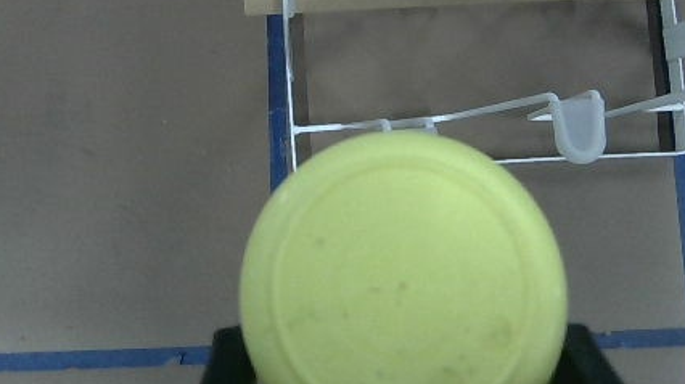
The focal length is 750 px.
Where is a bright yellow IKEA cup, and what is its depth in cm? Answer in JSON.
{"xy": [402, 278], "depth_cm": 13.0}
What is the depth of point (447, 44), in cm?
44.4
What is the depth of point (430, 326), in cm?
12.8
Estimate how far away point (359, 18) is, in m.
0.443
